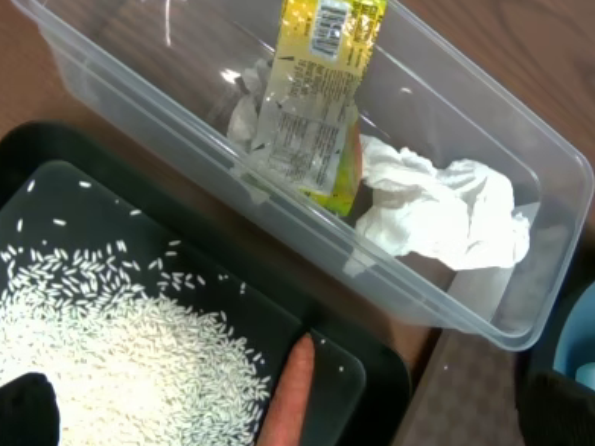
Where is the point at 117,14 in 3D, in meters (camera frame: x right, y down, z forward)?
(-0.118, -0.137, 0.321)

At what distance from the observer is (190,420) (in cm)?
28.6

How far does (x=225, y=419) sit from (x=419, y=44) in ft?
0.810

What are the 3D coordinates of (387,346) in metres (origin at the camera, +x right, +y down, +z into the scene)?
(0.057, 0.078, 0.316)

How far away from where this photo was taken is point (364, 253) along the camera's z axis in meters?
0.246

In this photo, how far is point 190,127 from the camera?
22.3cm

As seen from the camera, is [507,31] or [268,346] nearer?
[268,346]

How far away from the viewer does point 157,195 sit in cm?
30.1

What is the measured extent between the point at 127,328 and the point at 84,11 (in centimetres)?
19.1

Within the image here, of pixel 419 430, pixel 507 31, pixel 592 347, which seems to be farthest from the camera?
pixel 507 31

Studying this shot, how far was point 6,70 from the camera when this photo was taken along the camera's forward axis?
29.1 cm

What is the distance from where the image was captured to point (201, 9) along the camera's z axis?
0.341 meters

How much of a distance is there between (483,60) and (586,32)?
13.3 cm

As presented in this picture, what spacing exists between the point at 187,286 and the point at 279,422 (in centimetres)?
9.6

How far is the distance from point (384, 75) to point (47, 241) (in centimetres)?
22.7

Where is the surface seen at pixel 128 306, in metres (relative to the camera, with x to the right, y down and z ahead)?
(-0.099, 0.049, 0.287)

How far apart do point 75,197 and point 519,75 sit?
37.0cm

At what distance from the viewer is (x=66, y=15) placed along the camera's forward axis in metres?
0.261

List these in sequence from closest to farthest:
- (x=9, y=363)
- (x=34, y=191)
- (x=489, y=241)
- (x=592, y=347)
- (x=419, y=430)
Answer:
(x=9, y=363)
(x=34, y=191)
(x=489, y=241)
(x=419, y=430)
(x=592, y=347)

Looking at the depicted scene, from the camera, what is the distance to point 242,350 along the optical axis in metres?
0.304

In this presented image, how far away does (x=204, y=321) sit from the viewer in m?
0.300

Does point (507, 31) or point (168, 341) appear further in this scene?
point (507, 31)

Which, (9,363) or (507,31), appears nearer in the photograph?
(9,363)
